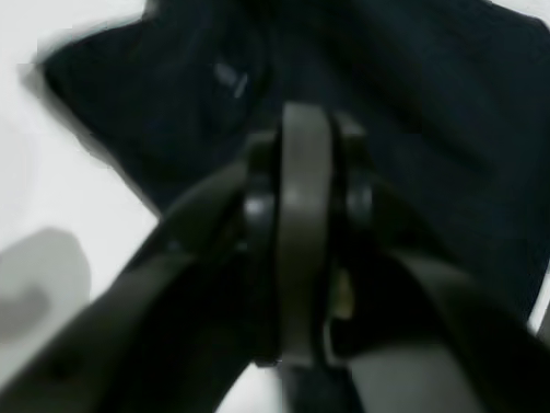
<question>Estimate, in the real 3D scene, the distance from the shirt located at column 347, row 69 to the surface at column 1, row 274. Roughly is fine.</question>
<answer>7 inches</answer>
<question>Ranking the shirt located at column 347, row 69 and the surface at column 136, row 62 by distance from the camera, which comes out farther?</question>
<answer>the shirt located at column 347, row 69</answer>
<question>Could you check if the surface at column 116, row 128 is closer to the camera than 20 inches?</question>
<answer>yes</answer>
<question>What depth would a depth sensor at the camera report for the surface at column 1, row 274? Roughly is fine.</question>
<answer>7 inches</answer>
